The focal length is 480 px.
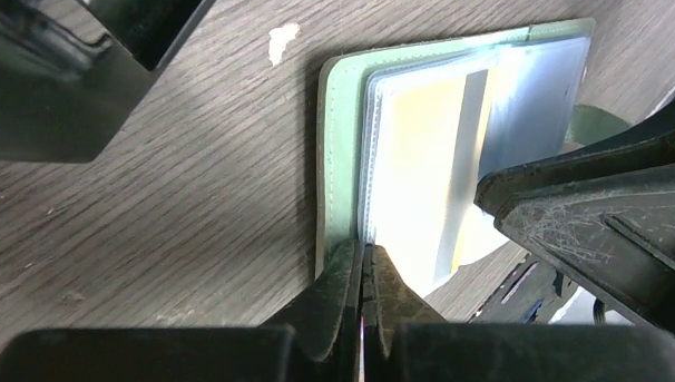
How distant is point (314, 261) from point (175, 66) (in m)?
0.076

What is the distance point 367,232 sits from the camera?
0.146 metres

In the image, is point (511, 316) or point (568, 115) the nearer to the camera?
point (568, 115)

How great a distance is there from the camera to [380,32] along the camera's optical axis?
0.132 meters

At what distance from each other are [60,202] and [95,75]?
0.025m

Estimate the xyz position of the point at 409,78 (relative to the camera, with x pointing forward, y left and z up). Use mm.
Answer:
(129, -20, 30)

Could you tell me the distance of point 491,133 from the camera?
0.171m

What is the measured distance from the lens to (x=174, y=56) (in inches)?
3.86

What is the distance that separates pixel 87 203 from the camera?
99mm

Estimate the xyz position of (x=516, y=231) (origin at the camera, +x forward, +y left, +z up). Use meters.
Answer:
(0.158, -0.060, -0.013)

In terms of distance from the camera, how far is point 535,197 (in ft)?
0.510

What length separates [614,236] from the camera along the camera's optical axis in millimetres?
158

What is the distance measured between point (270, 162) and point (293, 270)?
0.128 feet

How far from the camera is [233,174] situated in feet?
0.390

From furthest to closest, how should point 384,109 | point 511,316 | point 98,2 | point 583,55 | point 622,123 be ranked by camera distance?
point 511,316, point 622,123, point 583,55, point 384,109, point 98,2

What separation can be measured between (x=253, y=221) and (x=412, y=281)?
0.249 ft

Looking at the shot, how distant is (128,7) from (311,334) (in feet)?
0.220

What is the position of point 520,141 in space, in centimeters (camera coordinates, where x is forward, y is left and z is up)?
(19.1, -7.5, 2.0)

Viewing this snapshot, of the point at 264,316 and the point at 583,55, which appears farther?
the point at 583,55

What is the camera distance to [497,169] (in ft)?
0.609

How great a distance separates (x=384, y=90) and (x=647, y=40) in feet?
0.783

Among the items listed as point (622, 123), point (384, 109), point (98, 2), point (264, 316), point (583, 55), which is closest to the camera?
point (98, 2)

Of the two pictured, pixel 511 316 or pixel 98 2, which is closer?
pixel 98 2
